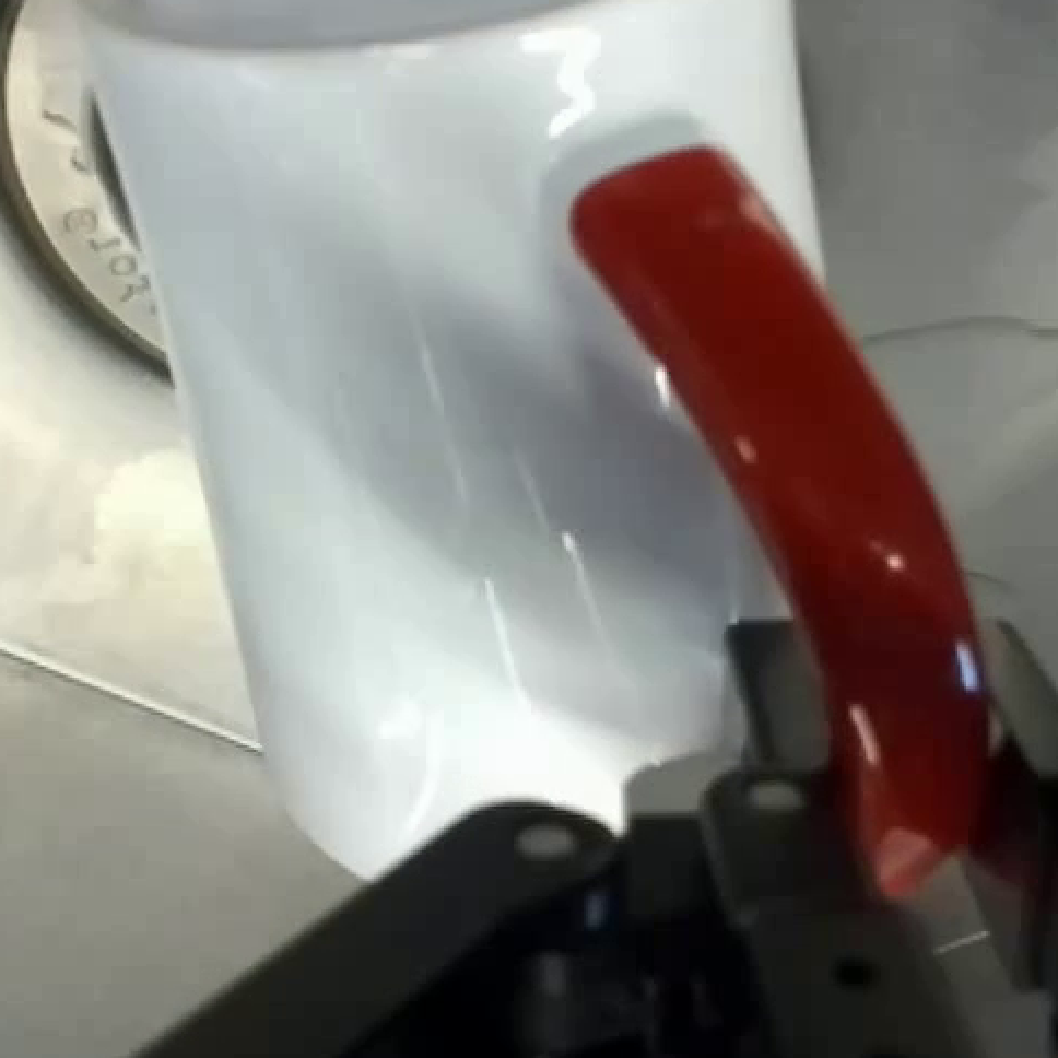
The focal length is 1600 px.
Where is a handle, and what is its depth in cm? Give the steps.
Pixel: (685, 252)
Opposite edges: (759, 533), (915, 459)
Span in the image = sqrt((915 - 759)^2 + (533 - 459)^2) = 173 px
Actual span: about 1.5 cm
Depth = focal length * actual span / span in the image = 1600 * 1.5 / 173 = 13.9 cm
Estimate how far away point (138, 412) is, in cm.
27.1
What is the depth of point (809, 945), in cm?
10.1
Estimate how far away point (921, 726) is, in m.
0.141
